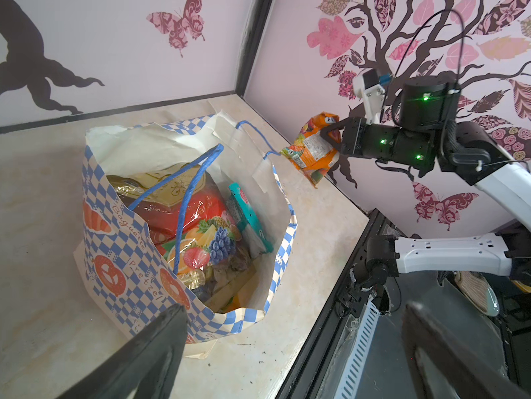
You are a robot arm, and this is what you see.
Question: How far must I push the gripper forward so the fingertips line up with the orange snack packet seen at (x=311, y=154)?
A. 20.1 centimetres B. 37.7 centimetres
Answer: B

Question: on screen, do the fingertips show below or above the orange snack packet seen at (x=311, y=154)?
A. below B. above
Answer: A

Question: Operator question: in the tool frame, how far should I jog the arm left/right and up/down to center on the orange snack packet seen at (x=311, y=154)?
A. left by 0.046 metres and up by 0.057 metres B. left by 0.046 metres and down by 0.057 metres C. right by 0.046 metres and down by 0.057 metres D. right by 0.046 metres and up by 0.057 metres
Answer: C

